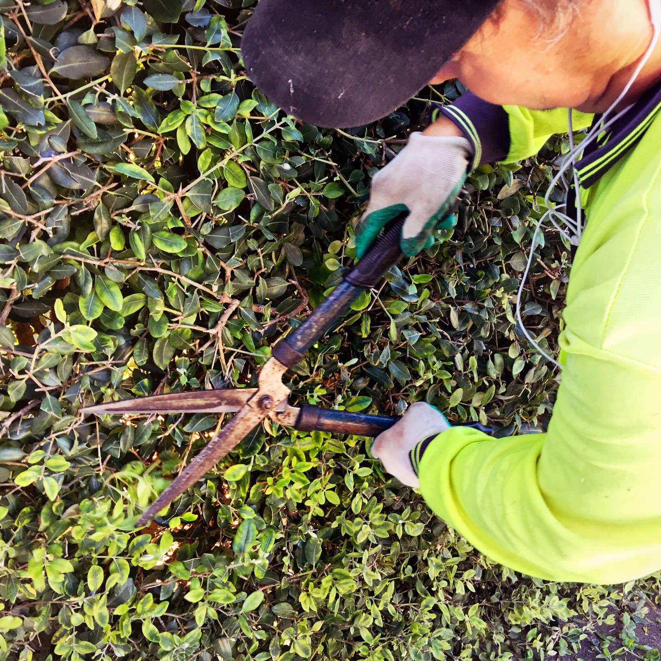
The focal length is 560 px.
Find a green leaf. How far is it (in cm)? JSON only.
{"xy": [80, 62], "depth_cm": 54.4}
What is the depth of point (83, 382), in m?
0.64
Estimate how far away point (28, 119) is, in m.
0.53
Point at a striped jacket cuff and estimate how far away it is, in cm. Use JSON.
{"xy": [481, 127], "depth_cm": 69.2}
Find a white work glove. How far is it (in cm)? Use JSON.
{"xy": [417, 191], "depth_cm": 66.7}
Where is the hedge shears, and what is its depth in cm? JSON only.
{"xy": [271, 382], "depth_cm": 65.4}
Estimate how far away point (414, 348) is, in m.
0.81
